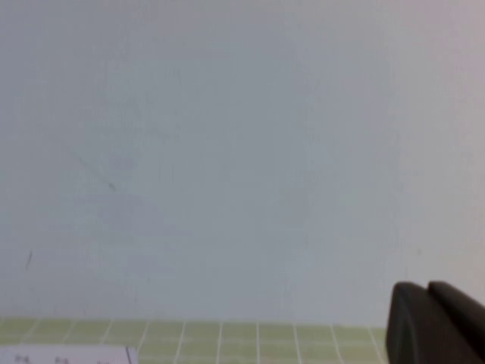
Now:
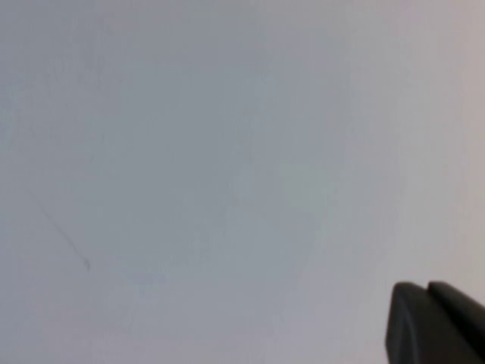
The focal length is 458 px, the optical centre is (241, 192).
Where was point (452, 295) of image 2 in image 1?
on the gripper
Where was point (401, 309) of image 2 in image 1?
on the gripper
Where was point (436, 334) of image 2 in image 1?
on the gripper
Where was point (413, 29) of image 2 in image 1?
out of view
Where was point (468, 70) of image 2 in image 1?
out of view
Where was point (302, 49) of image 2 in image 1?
out of view
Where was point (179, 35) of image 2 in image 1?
out of view
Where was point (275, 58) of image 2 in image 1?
out of view
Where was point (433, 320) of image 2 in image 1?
on the gripper
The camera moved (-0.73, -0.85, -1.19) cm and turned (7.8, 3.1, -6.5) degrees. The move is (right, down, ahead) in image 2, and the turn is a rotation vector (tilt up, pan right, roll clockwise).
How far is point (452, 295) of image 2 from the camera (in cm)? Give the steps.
Match in image 1: it moves with the camera, so can't triangulate
Estimated depth ≈ 10.7 cm
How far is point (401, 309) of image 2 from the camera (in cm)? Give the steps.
Match in image 1: it moves with the camera, so can't triangulate
Estimated depth ≈ 10.8 cm
